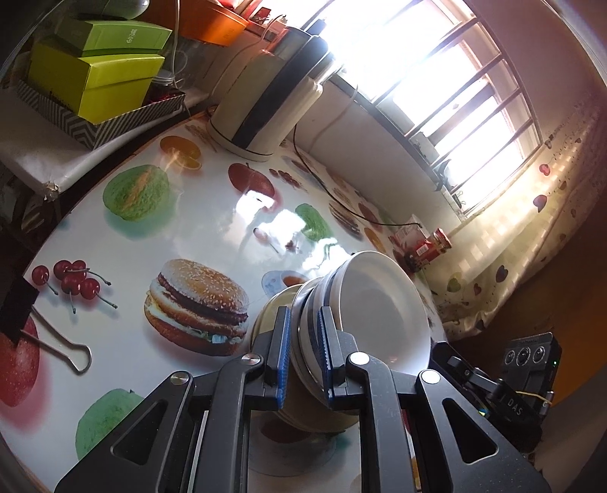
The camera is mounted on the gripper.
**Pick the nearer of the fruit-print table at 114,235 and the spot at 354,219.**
It looks like the fruit-print table at 114,235 is nearer.

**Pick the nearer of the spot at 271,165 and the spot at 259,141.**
It looks like the spot at 259,141 is nearer.

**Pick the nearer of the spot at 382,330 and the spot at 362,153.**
It looks like the spot at 382,330 is nearer.

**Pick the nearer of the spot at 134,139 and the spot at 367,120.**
It looks like the spot at 134,139 is nearer.

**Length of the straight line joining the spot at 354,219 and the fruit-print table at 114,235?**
Straight line: 47.3 cm.

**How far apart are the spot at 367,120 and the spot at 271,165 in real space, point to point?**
Around 32.2 cm, point to point.

